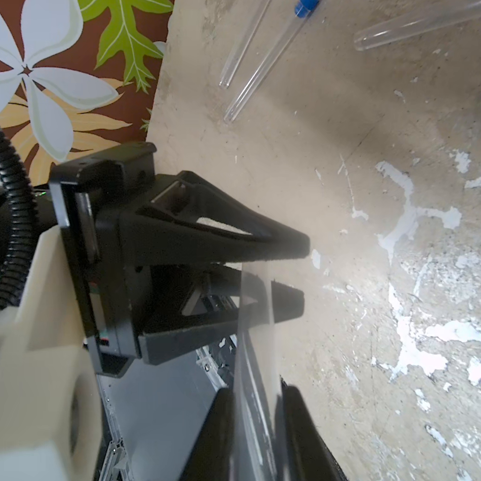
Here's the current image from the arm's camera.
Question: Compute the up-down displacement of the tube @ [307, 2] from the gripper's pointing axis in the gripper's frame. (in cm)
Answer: Up 13.3 cm

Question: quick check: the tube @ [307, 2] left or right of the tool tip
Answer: Right

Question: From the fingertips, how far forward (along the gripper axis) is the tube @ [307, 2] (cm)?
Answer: Around 27.8 cm

